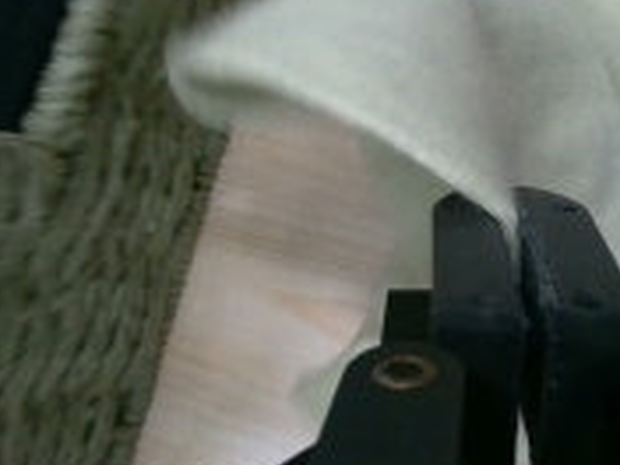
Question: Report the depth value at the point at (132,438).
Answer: Approx. 19.2 centimeters.

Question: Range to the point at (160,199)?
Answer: Approx. 16.8 centimeters.

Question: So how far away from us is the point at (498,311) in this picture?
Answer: Approx. 7.8 centimeters.

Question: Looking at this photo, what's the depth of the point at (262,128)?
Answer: Approx. 18.8 centimeters.

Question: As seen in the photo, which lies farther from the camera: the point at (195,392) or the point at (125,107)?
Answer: The point at (195,392).

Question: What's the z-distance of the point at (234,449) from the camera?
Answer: Approx. 19.0 centimeters.

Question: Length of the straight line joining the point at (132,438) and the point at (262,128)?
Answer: Approx. 8.0 centimeters.

